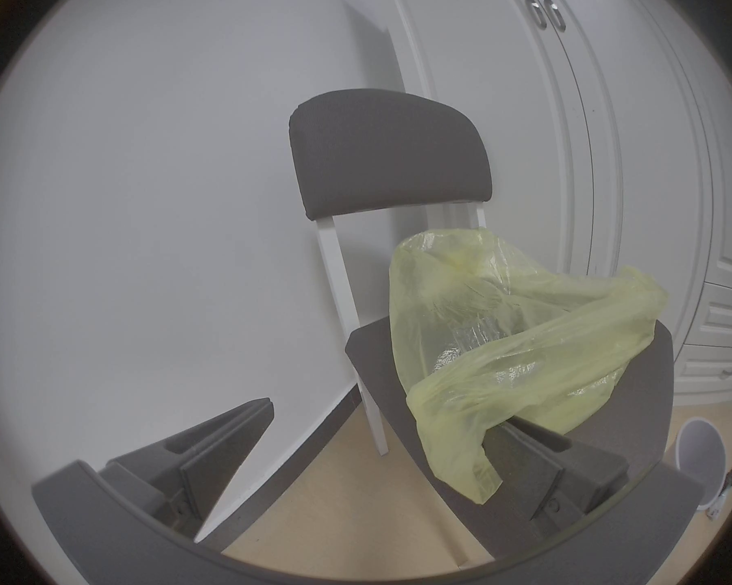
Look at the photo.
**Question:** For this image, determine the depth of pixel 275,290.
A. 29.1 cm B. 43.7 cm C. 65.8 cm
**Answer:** B

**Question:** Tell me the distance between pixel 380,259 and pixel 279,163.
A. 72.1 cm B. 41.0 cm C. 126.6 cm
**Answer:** B

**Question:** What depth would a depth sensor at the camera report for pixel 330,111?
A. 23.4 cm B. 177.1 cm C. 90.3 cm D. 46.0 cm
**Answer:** A

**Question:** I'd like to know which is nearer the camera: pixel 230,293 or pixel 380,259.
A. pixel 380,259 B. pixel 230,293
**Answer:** B

